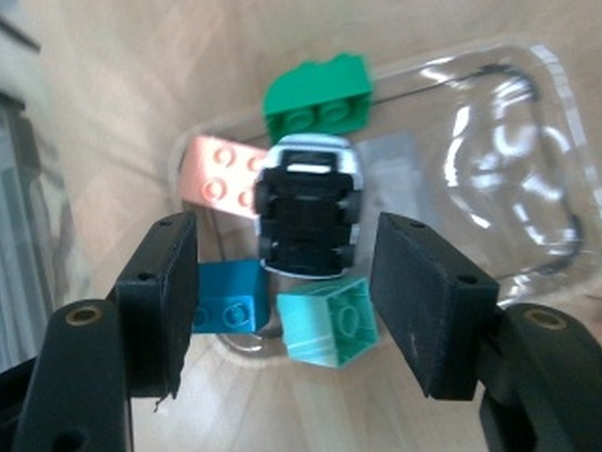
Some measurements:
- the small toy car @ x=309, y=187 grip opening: 42 millimetres
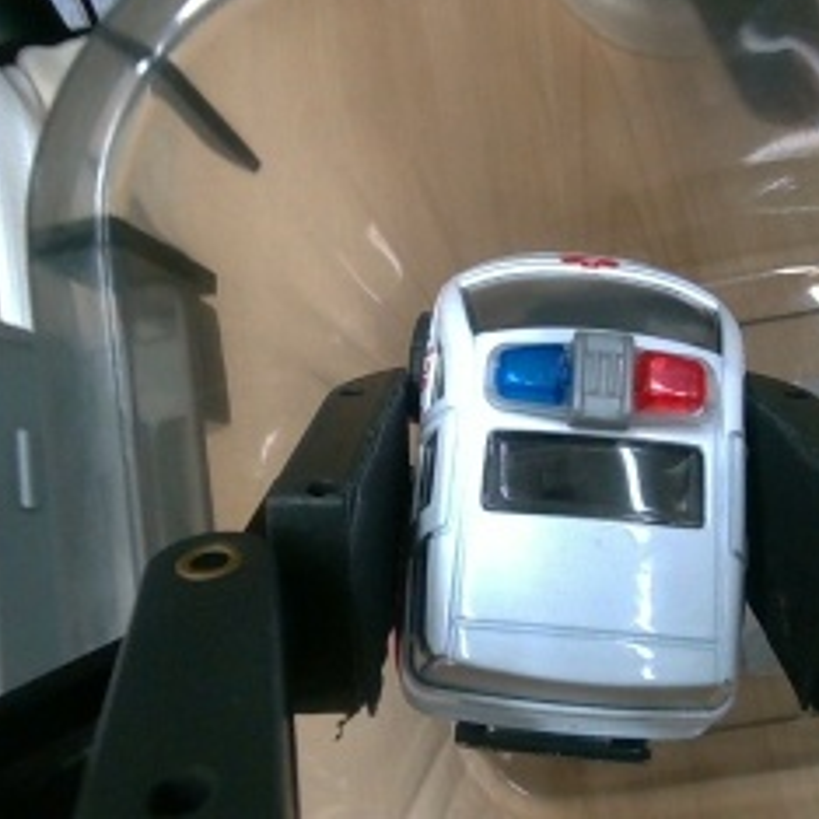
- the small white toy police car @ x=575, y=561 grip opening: 36 millimetres
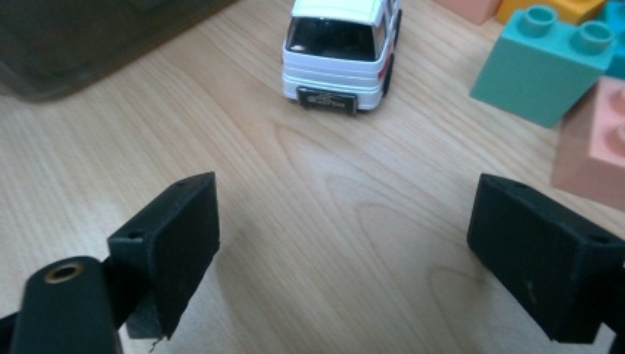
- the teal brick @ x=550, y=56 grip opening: 32 millimetres
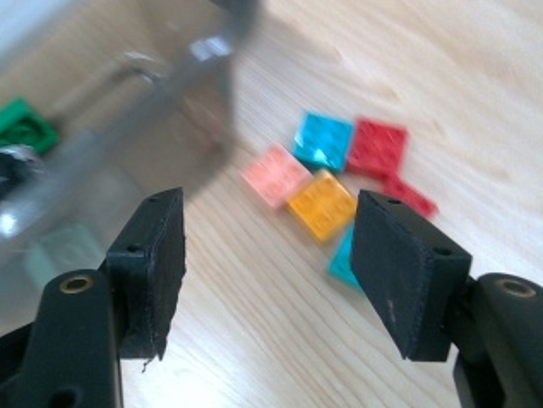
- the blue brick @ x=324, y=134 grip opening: 31 millimetres
